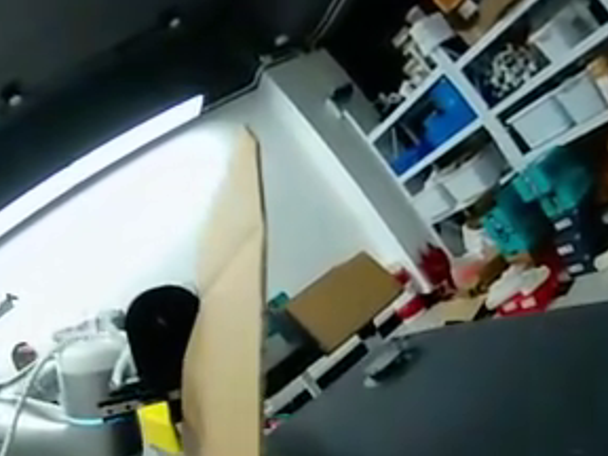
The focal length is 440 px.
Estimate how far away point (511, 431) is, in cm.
33.3
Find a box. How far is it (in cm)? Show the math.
Location: (355, 290)
Endpoints: (325, 274), (365, 324)
Apparent size = sqrt((365 - 325)^2 + (324 - 274)^2) = 64 px
Actual size: about 21.0 cm
Distance from the camera = focal length * actual size / apparent size = 440 * 21.0 / 64 = 144.4 cm
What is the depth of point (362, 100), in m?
3.583
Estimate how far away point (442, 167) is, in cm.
312.3
